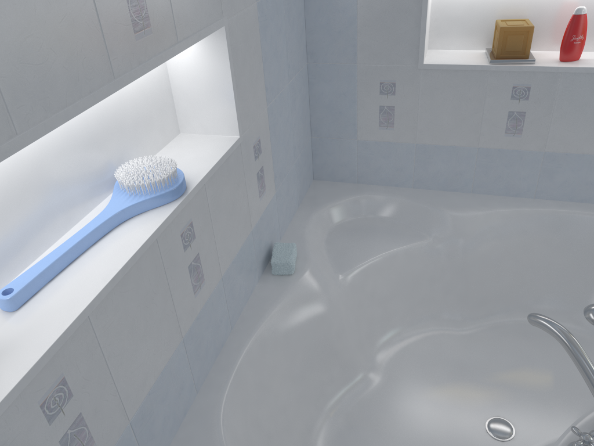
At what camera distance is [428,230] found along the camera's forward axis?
2164mm

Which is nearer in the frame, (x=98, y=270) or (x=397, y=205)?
(x=98, y=270)

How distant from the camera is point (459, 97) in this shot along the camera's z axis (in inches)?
80.3

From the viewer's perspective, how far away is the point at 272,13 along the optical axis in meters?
1.70

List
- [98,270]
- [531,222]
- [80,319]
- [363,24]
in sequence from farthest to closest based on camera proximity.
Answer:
[531,222]
[363,24]
[98,270]
[80,319]

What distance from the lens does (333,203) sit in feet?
7.44

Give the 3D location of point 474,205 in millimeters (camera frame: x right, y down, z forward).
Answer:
(746, -72, 2165)

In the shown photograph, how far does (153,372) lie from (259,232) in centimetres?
70

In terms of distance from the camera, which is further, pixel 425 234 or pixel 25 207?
pixel 425 234

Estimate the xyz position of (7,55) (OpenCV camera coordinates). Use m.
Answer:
(-0.41, -0.23, 0.72)

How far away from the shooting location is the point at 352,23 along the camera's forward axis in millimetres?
2000

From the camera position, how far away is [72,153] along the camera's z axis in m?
1.14

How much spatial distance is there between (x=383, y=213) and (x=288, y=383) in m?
0.90

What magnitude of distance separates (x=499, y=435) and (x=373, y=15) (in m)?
1.57

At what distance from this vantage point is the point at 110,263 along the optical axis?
1042 millimetres

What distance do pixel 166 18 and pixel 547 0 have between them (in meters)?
1.54

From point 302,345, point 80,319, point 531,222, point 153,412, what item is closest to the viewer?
point 80,319

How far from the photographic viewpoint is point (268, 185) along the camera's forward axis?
1833mm

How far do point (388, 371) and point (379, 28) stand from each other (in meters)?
1.33

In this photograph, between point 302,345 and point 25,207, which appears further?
point 302,345

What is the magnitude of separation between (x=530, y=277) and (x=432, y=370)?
1.98 feet

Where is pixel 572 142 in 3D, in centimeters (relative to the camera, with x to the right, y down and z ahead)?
(108, -31, 201)

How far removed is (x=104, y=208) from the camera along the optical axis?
1.16 meters
